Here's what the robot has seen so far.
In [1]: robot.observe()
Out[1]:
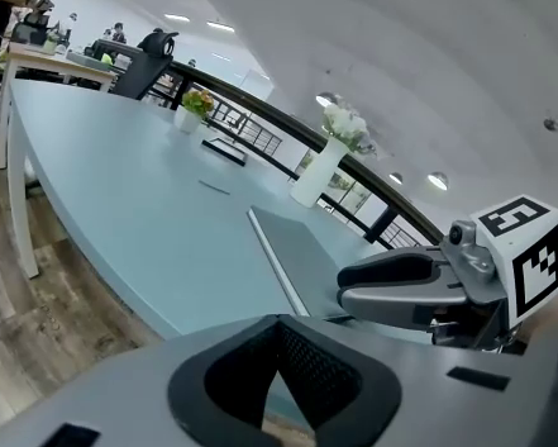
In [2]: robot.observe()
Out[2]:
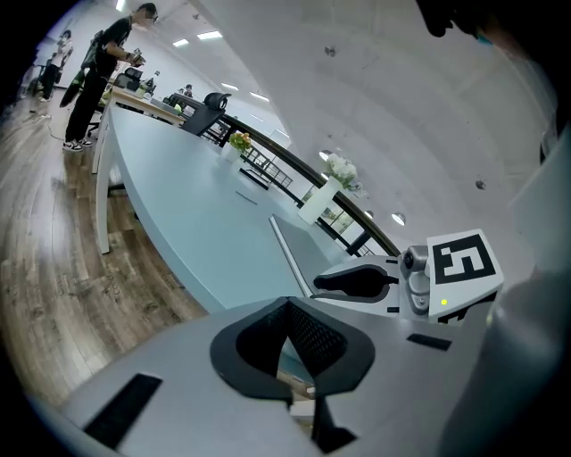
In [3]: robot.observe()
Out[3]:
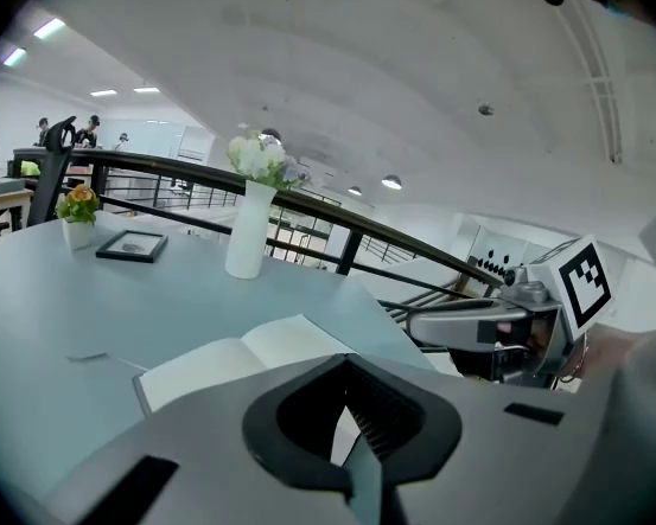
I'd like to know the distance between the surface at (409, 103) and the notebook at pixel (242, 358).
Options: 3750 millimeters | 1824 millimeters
3750 millimeters
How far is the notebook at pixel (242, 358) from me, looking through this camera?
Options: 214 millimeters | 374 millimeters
214 millimeters
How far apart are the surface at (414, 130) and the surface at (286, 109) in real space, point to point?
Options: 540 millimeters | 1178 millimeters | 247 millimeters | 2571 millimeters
2571 millimeters
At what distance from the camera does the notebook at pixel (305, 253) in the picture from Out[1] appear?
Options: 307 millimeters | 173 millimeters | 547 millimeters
307 millimeters
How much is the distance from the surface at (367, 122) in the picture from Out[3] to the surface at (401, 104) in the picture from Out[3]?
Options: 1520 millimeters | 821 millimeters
821 millimeters
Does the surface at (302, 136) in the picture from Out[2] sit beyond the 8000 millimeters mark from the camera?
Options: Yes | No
No
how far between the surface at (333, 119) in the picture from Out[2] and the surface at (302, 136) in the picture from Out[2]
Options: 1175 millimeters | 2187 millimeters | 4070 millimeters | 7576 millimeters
1175 millimeters
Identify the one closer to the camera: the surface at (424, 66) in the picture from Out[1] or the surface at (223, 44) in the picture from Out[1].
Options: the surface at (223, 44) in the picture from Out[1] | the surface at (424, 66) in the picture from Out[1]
the surface at (424, 66) in the picture from Out[1]
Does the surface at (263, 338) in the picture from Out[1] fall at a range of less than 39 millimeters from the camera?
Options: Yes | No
No
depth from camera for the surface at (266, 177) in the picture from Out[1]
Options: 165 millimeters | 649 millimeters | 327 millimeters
649 millimeters
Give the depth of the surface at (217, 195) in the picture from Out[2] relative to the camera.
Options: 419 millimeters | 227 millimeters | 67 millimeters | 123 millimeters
227 millimeters
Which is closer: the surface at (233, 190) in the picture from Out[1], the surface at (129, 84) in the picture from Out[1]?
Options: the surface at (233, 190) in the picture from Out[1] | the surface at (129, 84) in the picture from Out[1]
the surface at (233, 190) in the picture from Out[1]
